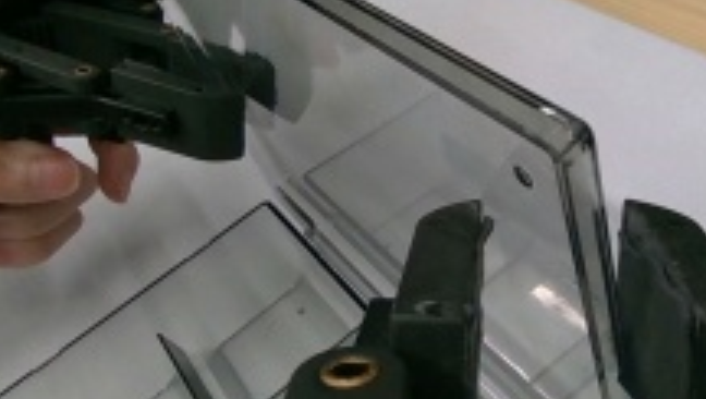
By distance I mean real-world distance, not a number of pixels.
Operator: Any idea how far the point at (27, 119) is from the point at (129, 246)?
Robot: About 145 mm.
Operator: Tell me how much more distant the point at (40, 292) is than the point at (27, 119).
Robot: About 138 mm further away.
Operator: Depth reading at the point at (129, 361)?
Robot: 277 mm, roughly.
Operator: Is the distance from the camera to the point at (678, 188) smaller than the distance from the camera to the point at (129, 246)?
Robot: yes
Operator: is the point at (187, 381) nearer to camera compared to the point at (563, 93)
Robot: yes
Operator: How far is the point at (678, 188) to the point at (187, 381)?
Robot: I'd say 197 mm.
